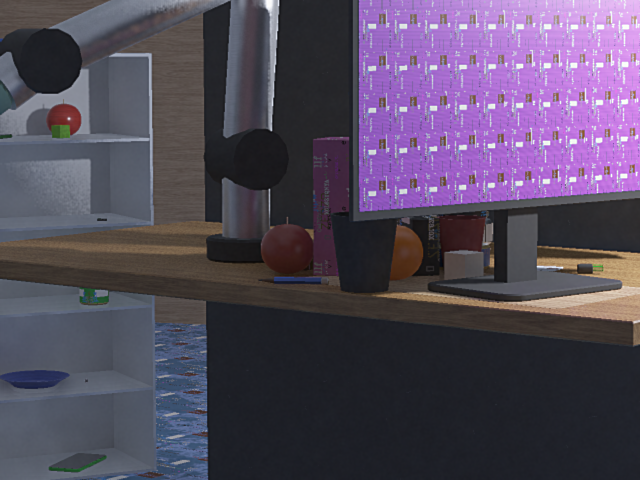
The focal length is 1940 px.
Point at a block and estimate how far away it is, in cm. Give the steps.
Position in the image: (463, 264)
Endpoints: (445, 265), (483, 265)
Size in pixels = 483 − 445 = 38 px
Real size ≈ 5.2 cm
Distance from the camera = focal length × real size ÷ size in pixels = 1940 × 5.2 ÷ 38 = 265.5 cm
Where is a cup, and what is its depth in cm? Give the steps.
Position in the image: (363, 252)
Endpoints: (335, 250), (392, 257)
Size in pixels = √((392 − 335)² + (257 − 250)²) = 57 px
Real size ≈ 7.4 cm
Distance from the camera = focal length × real size ÷ size in pixels = 1940 × 7.4 ÷ 57 = 251.9 cm
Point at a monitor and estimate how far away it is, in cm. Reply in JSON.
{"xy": [494, 121], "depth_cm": 247.0}
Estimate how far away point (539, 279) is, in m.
2.559
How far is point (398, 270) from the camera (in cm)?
260.6
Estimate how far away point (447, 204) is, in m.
2.429
